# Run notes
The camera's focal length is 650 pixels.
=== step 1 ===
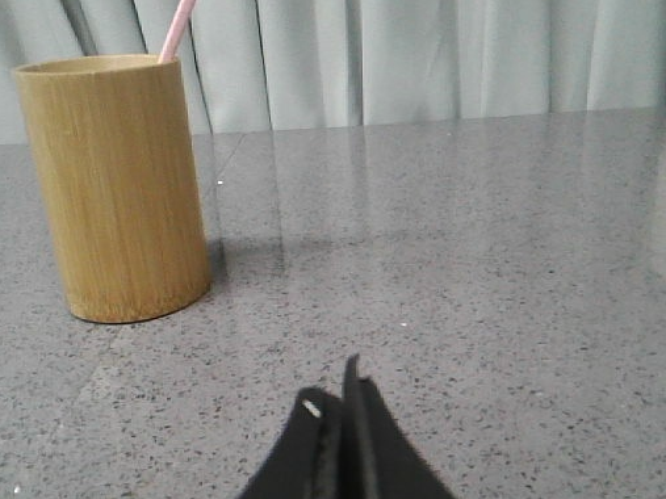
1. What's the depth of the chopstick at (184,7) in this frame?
about 32.8 cm
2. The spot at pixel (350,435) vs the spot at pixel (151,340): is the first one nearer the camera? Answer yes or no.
yes
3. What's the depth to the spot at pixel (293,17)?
about 71.6 cm
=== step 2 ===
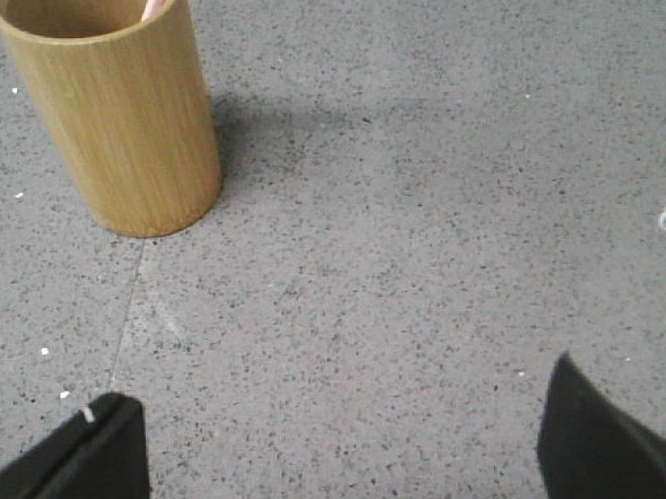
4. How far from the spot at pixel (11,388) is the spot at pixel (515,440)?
about 24.1 cm
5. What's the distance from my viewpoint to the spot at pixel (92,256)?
about 35.6 cm
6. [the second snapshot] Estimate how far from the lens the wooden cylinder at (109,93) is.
about 27.9 cm
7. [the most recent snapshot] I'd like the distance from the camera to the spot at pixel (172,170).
about 32.9 cm
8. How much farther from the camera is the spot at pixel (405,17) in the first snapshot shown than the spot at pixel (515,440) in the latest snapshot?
40.4 cm
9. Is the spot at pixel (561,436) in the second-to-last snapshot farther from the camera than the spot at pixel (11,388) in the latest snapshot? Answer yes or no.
no
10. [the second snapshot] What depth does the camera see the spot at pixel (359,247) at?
about 36.0 cm
